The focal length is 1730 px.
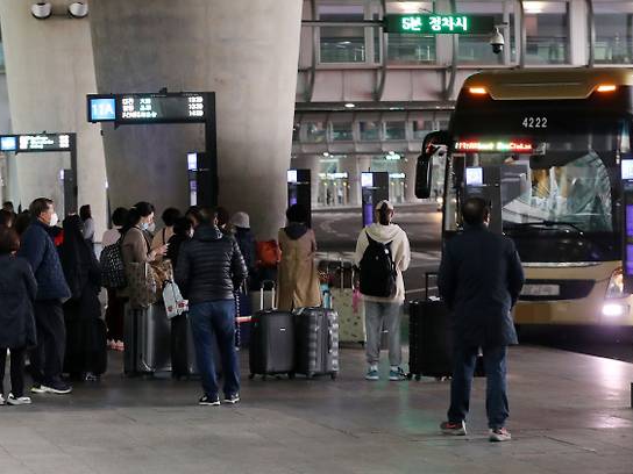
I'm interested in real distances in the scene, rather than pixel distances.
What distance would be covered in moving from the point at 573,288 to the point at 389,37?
28.4 metres

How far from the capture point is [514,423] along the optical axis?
534 inches

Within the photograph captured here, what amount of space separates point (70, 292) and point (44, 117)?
26327 mm

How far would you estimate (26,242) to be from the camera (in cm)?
1554

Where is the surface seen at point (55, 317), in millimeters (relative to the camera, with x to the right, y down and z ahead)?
(-2392, 740, 15865)

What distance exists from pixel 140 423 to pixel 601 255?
9.62 metres

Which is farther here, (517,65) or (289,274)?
(517,65)

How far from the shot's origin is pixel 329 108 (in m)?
48.9

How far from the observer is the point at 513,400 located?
15.3 meters

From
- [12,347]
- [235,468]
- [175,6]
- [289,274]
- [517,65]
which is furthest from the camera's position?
[517,65]

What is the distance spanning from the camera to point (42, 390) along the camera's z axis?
1594 cm

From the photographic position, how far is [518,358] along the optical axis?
65.6ft

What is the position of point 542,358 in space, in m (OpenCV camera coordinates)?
(2.62, 1.41, 20.02)

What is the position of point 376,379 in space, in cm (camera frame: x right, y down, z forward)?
(59, 140, 1706)

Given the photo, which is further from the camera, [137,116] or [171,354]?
[137,116]

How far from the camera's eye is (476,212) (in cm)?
1253

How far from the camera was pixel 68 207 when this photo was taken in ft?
120

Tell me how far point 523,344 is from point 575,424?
8.85 meters

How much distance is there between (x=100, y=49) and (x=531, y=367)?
29.6 ft

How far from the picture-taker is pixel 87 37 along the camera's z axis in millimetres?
41092

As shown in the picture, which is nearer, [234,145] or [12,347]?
[12,347]

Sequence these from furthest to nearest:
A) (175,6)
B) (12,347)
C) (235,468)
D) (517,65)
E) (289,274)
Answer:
(517,65) > (175,6) > (289,274) > (12,347) > (235,468)

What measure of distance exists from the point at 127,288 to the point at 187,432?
546 cm
